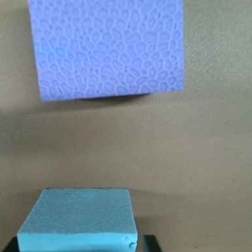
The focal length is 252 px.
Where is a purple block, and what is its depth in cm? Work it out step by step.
Position in the image: (107, 48)
Edges: (34, 50), (183, 48)
Apparent size = √((183 - 34)² + (50 - 48)²) = 149 px
True size ≈ 5.9 cm
Distance = focal length × true size / apparent size = 252 × 5.9 / 149 = 10.0 cm
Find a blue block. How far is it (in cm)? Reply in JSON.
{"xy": [77, 249], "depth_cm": 12.1}
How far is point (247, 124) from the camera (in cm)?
16.1
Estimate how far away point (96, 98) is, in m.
0.16
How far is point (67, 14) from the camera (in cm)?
9.6
